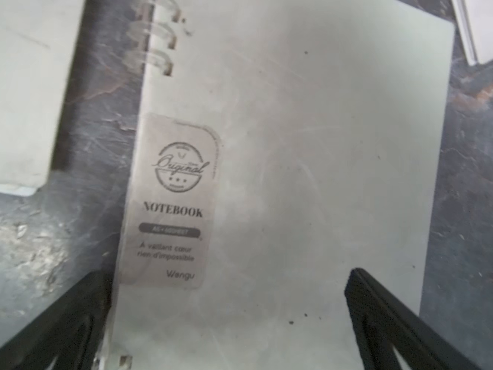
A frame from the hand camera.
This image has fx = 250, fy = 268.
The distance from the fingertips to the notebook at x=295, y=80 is 9.0 centimeters.
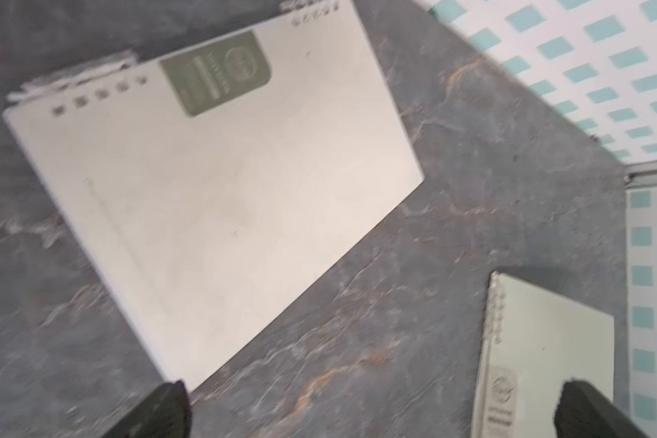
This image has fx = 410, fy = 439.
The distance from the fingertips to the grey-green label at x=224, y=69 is 20.3 centimeters.
